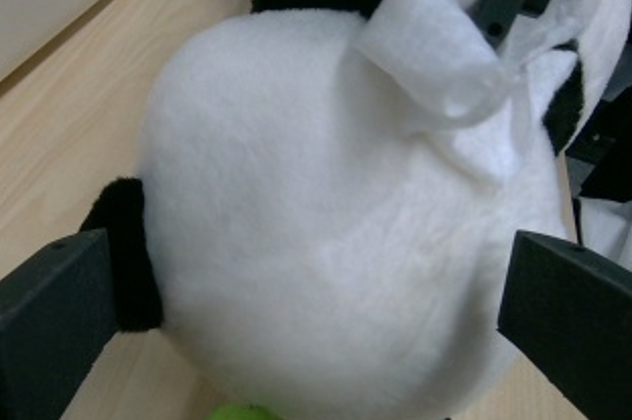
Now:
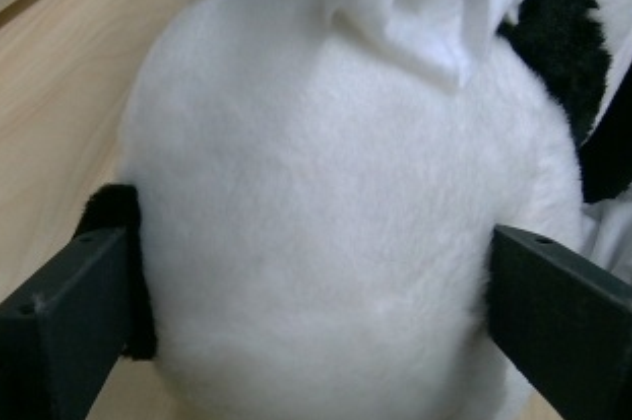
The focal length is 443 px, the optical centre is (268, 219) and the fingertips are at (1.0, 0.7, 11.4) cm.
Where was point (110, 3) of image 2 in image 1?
[150, 23]
